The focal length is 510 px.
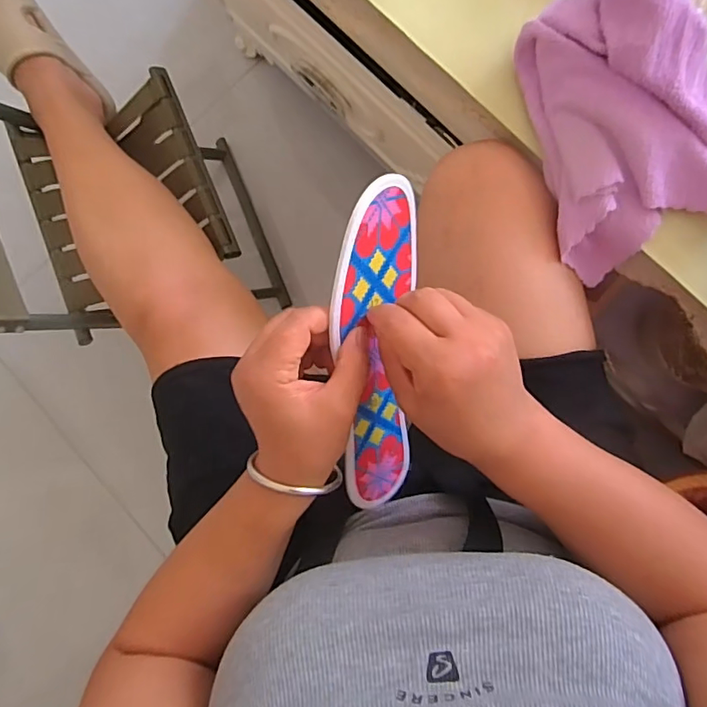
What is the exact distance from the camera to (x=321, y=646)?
0.284 meters

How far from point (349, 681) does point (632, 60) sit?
1.434ft

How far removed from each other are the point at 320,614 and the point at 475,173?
0.351 metres

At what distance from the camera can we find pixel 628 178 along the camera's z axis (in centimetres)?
38.8

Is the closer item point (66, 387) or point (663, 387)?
point (663, 387)

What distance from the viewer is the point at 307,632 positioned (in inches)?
11.43

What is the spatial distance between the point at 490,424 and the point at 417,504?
5.55 inches

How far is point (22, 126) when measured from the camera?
2.443 feet

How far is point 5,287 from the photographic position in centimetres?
59.6

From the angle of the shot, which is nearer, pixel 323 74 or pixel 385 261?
pixel 385 261

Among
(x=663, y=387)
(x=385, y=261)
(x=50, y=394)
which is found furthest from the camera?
(x=50, y=394)

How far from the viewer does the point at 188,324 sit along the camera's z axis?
1.822 ft

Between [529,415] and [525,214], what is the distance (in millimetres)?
187

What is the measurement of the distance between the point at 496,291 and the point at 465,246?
1.86 inches

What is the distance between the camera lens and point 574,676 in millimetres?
256

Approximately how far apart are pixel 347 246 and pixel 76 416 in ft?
5.580

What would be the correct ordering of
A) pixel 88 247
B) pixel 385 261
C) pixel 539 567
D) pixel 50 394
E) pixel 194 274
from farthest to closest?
1. pixel 50 394
2. pixel 88 247
3. pixel 194 274
4. pixel 385 261
5. pixel 539 567

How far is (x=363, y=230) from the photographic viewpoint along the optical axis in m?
0.311

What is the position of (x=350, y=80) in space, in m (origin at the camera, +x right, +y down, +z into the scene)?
(-0.003, -0.367, 0.682)

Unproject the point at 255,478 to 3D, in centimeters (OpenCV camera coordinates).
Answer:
(-6.5, 8.4, 35.0)

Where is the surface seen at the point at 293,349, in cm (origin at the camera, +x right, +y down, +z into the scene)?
(-3.6, -0.3, 31.3)

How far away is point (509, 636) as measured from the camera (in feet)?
0.896

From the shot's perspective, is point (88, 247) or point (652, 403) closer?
point (88, 247)
